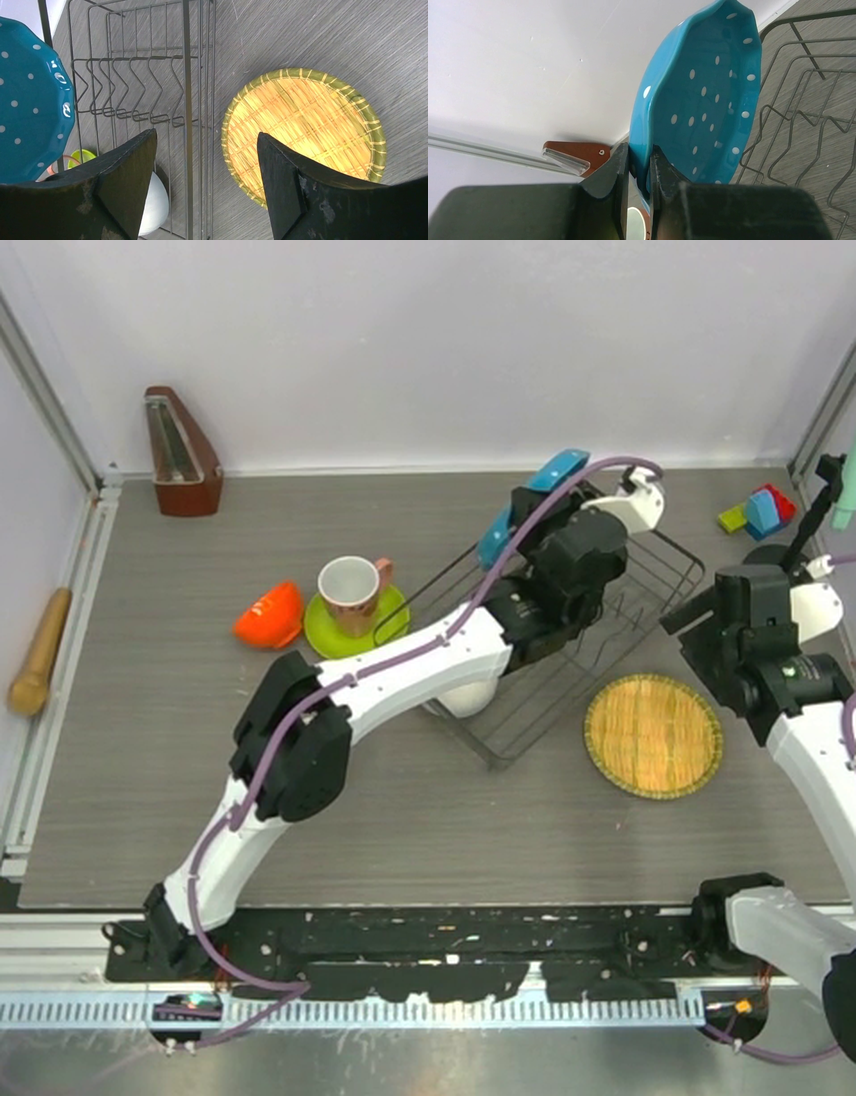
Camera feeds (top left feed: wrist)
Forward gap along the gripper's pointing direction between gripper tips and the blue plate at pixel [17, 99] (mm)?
109
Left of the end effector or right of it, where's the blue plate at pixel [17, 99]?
left
